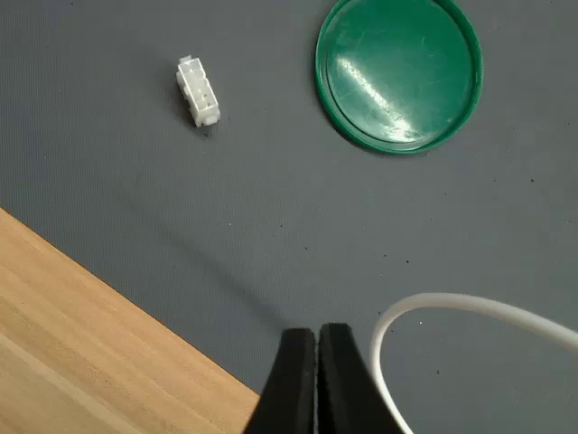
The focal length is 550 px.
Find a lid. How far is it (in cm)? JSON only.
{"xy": [400, 70], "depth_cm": 27.2}
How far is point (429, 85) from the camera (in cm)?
27.4
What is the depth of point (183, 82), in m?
0.241
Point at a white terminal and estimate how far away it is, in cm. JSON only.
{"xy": [191, 77], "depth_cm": 23.9}
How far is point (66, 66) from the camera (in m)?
0.251
